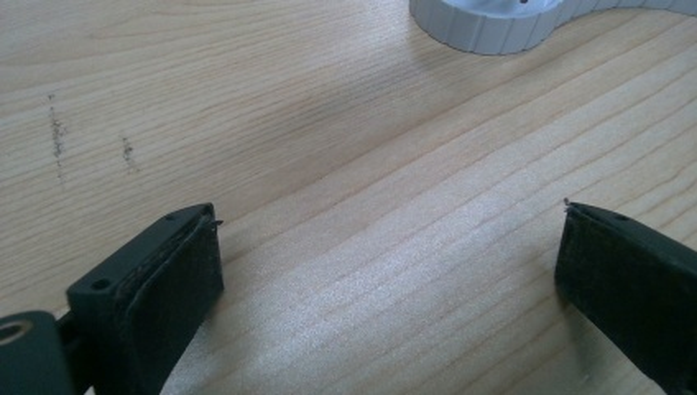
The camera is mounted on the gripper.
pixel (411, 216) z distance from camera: 10.5 centimetres
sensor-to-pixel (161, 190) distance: 11.0 centimetres
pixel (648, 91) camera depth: 12.5 centimetres
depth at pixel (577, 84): 12.7 centimetres
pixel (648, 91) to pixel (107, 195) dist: 18.5 centimetres
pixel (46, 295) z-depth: 9.5 centimetres
